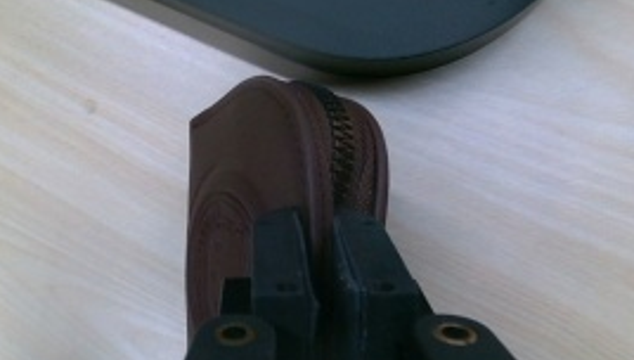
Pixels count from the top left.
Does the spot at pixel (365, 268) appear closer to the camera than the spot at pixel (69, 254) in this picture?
yes
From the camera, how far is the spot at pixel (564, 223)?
19.3 centimeters
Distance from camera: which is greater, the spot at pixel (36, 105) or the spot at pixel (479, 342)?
the spot at pixel (36, 105)
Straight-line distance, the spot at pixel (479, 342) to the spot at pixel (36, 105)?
21.6 centimeters
